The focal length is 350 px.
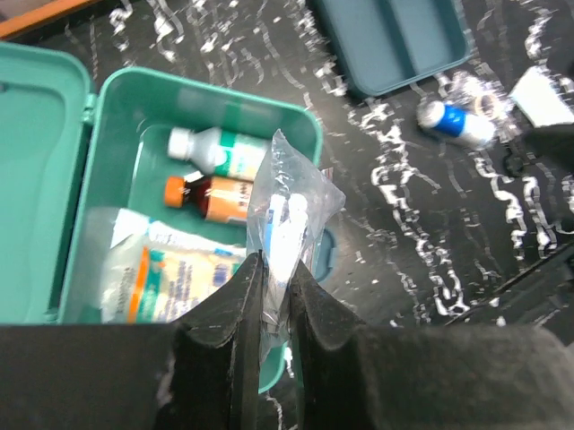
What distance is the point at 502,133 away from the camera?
45.0 cm

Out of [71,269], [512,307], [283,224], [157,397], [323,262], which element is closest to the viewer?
[157,397]

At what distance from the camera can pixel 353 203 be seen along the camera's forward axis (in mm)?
405

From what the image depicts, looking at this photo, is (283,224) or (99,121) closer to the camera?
(283,224)

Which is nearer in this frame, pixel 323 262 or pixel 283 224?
pixel 283 224

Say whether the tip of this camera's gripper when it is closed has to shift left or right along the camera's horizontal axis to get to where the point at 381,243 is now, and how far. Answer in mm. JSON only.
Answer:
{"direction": "right", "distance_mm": 121}

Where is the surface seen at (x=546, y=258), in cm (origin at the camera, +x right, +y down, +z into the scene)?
(36.0, 5.6, 47.0)

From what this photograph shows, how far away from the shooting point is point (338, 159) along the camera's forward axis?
0.400 m

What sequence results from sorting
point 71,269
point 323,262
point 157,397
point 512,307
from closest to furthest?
point 157,397
point 71,269
point 323,262
point 512,307

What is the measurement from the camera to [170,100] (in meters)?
0.282

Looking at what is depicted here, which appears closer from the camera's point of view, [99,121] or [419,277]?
[99,121]

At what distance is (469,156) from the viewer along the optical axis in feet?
1.443

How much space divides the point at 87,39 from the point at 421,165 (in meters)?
0.385

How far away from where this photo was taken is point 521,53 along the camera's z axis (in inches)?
17.98

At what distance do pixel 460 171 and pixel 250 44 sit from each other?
0.294 m

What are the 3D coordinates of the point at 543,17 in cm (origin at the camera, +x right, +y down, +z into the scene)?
(34.9, -26.6, 46.3)

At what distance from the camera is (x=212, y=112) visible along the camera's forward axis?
0.293m

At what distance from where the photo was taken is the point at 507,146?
0.452 metres

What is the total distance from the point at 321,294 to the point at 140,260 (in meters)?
0.237

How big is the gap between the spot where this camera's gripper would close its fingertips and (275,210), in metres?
0.022

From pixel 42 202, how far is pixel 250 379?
8.89 inches

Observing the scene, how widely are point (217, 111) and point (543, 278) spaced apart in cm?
47.4

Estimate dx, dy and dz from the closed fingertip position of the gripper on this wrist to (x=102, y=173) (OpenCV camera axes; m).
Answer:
(-0.129, -0.051, 0.107)

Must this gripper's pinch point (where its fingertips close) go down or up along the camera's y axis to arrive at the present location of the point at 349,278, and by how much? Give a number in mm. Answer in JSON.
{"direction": "down", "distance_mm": 51}

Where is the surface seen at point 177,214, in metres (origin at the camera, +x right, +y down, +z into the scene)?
(-0.104, -0.003, 0.356)

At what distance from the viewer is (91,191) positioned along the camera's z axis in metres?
0.238

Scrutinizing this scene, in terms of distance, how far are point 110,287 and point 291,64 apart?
0.290m
